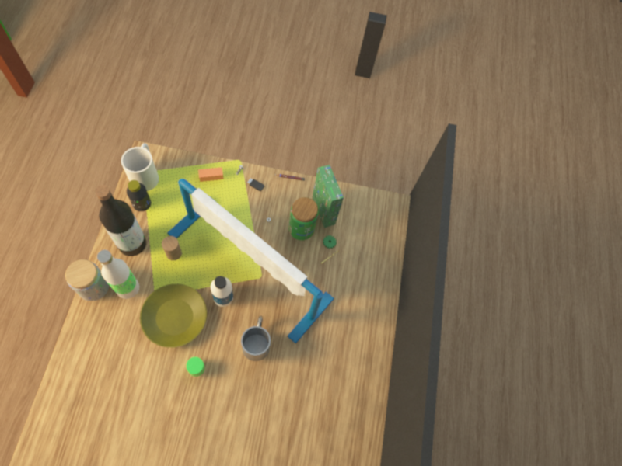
**Question:** Could you estimate how far the box at x=327, y=196 is from the camera?
**Answer:** 1.38 meters

**Question:** Could you estimate how far the bottle at x=120, y=223 is from the camera?
**Answer:** 1.25 meters

**Question:** Could you estimate how far the spot at pixel x=302, y=122 is from the camera?
**Answer:** 2.50 meters

**Question:** Could you estimate how far the spot at pixel x=373, y=175 is from the camera?
**Answer:** 2.41 meters

**Question:** Could you estimate how far the spot at pixel x=197, y=314 is from the camera?
**Answer:** 1.36 meters

